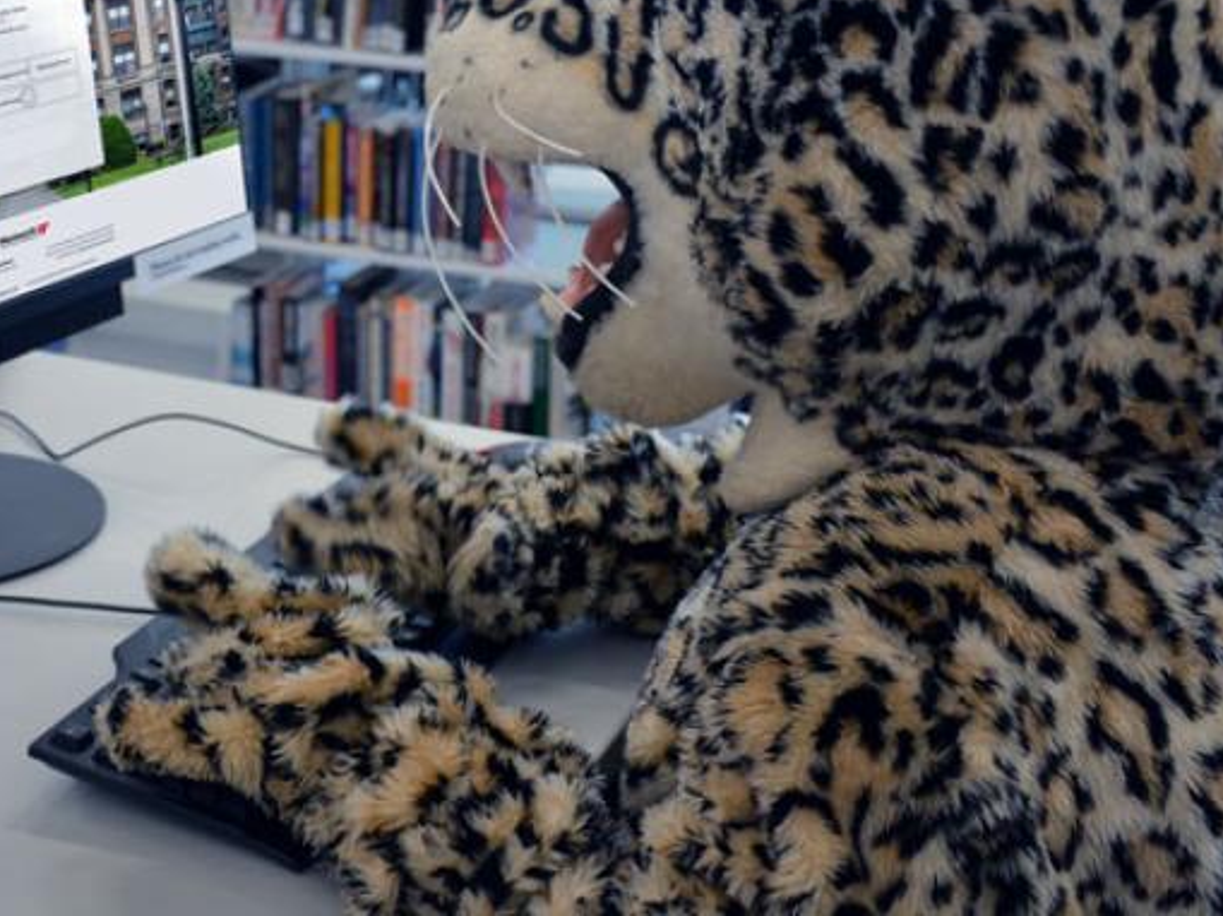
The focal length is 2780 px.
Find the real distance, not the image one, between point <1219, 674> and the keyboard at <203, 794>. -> Around 0.57 meters
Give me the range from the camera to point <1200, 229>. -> Around 1.39 meters
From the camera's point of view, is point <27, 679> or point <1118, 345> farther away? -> Point <27, 679>
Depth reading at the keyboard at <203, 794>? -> Around 1.57 meters
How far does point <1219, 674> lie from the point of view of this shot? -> Around 1.40 meters
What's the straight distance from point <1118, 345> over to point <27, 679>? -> Around 0.71 meters
